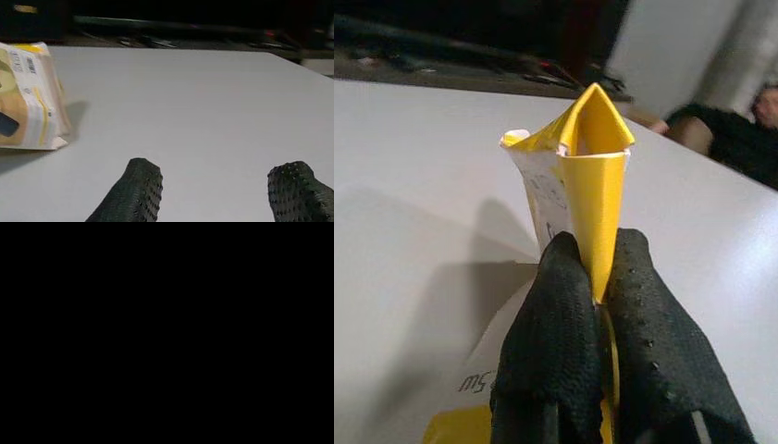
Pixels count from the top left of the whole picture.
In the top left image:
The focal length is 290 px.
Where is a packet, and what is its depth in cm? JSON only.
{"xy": [11, 92], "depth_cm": 23.8}
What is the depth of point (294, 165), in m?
0.09
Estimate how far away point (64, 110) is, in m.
0.29
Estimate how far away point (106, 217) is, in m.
0.07
